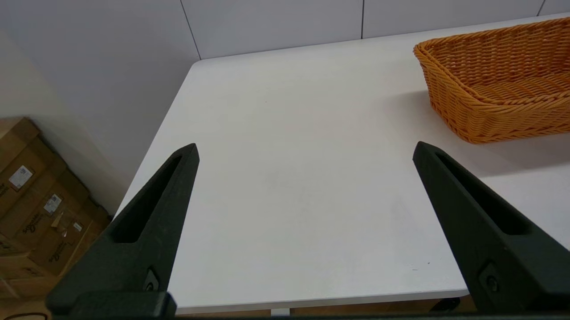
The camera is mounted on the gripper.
**Between the spot at 551,274 and the spot at 204,14, which is at greater depth?**
the spot at 204,14

**Between the spot at 156,186 and the spot at 399,235, which is at greater depth?**
the spot at 399,235

**Between the spot at 554,59 and the spot at 94,137, which is at greater depth?**
the spot at 94,137

**Depth to the spot at 324,299, please.**
0.274 m

